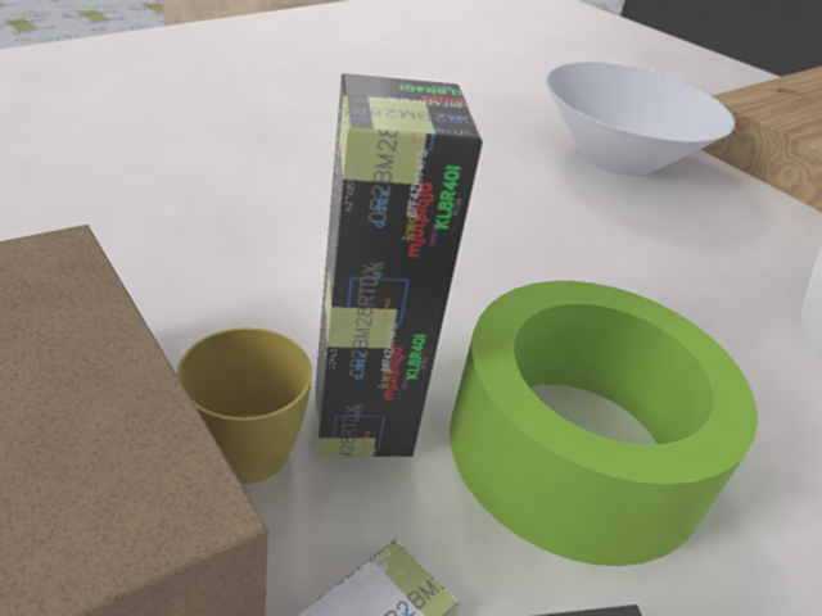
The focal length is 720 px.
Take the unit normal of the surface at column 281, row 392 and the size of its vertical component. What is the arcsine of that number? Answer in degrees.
10°

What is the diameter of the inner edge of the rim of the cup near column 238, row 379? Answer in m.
0.044 m

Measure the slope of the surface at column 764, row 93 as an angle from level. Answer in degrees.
0°

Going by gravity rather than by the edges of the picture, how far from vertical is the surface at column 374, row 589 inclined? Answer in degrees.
90°

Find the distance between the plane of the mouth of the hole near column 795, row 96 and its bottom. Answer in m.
0.003 m

